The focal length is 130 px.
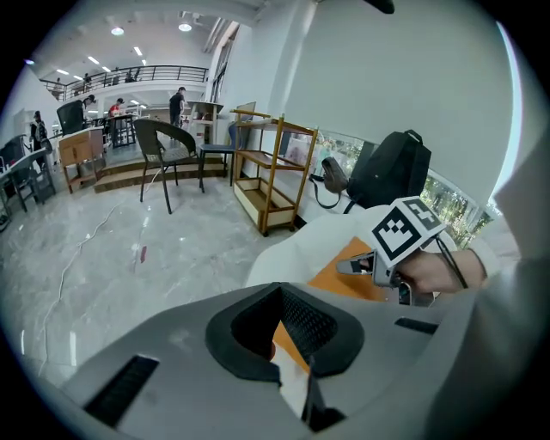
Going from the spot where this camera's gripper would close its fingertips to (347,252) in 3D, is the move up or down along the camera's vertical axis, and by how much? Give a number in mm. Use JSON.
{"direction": "down", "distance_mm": 46}

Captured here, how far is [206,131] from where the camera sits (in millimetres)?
2034

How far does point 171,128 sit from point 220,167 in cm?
110.7

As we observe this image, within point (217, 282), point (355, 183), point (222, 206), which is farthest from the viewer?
point (222, 206)

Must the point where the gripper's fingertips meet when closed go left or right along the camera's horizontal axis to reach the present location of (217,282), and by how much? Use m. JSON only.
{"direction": "left", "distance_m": 0.274}

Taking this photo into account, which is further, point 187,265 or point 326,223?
point 187,265

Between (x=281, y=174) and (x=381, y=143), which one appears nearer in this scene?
(x=381, y=143)

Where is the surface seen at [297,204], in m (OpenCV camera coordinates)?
(0.135, -0.105, 0.852)

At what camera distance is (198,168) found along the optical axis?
1401 mm

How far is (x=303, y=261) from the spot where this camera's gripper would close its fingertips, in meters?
0.307

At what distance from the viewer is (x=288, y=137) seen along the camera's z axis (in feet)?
3.914

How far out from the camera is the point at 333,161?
662 millimetres

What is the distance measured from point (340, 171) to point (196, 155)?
1.083 m

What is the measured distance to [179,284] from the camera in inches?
17.81

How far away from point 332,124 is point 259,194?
2.856 ft

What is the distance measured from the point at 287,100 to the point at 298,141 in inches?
23.44

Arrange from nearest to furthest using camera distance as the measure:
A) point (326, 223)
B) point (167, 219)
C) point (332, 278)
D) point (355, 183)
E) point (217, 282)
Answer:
point (332, 278) < point (326, 223) < point (217, 282) < point (355, 183) < point (167, 219)

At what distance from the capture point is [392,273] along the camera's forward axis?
12.9cm

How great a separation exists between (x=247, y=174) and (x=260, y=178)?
33.6 centimetres

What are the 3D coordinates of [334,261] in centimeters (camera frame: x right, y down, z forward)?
(16.1, 11.8, 33.9)

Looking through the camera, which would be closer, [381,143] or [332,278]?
[332,278]

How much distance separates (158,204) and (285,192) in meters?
1.079

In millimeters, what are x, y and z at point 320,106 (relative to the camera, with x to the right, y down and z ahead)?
(341, -888, 802)

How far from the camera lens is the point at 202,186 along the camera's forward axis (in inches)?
44.95

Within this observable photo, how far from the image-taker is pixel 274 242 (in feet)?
2.665

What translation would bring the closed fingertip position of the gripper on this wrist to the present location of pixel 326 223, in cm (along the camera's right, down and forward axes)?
(17.0, -3.9, 34.1)

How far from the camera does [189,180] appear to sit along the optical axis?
4.371 ft
